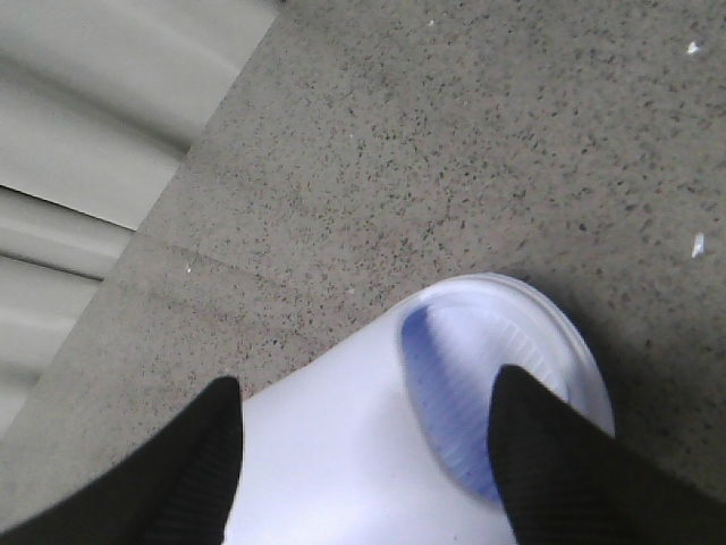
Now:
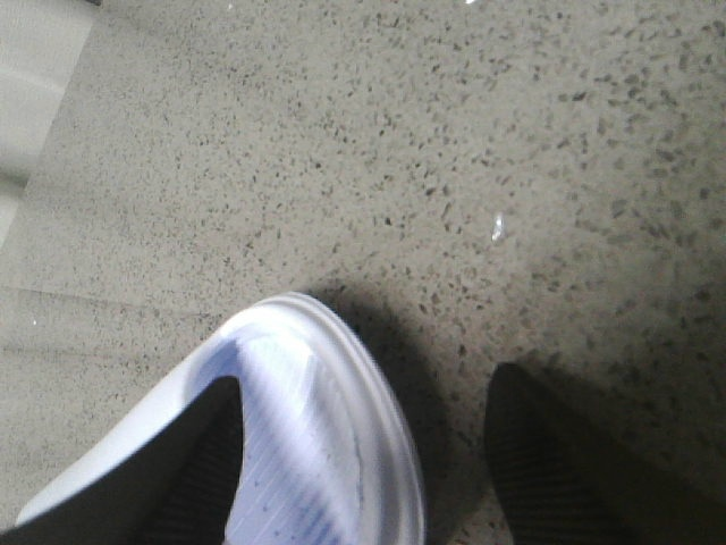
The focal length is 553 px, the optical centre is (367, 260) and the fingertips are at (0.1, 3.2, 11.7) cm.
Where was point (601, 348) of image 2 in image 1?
out of view
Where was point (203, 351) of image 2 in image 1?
[404, 309]
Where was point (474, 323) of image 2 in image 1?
[664, 322]
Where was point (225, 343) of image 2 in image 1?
[421, 306]
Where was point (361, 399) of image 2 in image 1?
[576, 369]
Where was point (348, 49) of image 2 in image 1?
[557, 75]
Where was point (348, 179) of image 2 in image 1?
[543, 187]
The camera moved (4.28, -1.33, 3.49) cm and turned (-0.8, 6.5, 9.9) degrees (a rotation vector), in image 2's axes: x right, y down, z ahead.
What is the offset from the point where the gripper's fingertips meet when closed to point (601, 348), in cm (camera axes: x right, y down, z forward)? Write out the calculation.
Match in image 1: out of view, so can't triangulate
Depth: about 11.6 cm
Right of the camera = (x - centre x) * depth / focal length = (601 - 367) * 11.6 / 553 = 4.9 cm
Down from the camera = (y - centre y) * depth / focal length = (348 - 260) * 11.6 / 553 = 1.8 cm
From the fingertips = (right, down, depth) - fingertips = (4.9, 1.8, 11.6) - (0.1, 3.2, 11.7) = (4.8, -1.4, -0.1) cm
Between the fingers? maybe
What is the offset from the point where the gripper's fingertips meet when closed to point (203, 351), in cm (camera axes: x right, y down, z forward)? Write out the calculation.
Match in image 1: (404, 309)
Lens distortion: small
Without the rotation = (404, 309) rotated by (0.8, -6.5, -9.9) degrees = (349, 300)
Shift in x = 349 - 203 = 146 px
Pixels from centre = 349 - 367 = -18 px
Depth = (focal length * move right - pixels from centre * move ahead) / shift = (553 * 4.28 - (-18) * 3.49) / 146 = (2366.84 - (-62.82)) / 146 = 2429.66 / 146 = 16.6 cm
Right of the camera = (x - centre x) * depth / focal length = (203 - 367) * 16.6 / 553 = -4.9 cm
Down from the camera = (y - centre y) * depth / focal length = (351 - 260) * 16.6 / 553 = 2.7 cm
From the fingertips = (right, down, depth) - fingertips = (-4.9, 2.7, 16.6) - (0.1, 3.2, 11.7) = (-5.0, -0.5, 4.9) cm
Between the fingers? no
